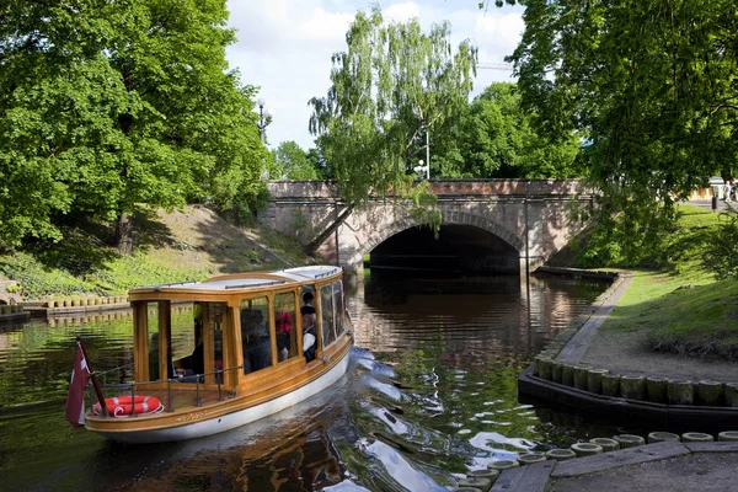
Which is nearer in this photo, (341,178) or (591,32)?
(591,32)

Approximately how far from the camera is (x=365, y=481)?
9148mm

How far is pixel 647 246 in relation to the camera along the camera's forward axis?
1244 cm

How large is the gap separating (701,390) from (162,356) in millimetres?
7963

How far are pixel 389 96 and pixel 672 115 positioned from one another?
29266 millimetres

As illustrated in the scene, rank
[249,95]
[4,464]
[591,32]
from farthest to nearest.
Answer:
1. [249,95]
2. [591,32]
3. [4,464]

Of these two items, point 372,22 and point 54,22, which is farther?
point 372,22

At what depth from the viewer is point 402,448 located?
35.0ft

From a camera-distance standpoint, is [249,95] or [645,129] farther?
[249,95]

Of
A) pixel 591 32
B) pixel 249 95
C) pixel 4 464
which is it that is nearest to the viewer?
pixel 4 464

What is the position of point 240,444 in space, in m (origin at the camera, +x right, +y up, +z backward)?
(-1.78, -2.76, -10.67)

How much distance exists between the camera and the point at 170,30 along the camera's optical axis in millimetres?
34219

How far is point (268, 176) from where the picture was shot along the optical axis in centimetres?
5281

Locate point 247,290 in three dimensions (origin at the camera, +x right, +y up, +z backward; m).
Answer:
(-1.84, -0.68, -11.69)

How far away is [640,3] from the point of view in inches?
421

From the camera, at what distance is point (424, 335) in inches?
875

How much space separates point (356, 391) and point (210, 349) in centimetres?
370

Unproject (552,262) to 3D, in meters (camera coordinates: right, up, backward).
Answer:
(11.44, -1.03, -47.81)

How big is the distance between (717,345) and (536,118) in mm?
21272

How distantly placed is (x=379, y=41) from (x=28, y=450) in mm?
33936

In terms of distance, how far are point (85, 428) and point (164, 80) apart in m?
24.7

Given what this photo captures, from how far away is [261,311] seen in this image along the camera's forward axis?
12.1 m

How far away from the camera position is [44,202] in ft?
94.0
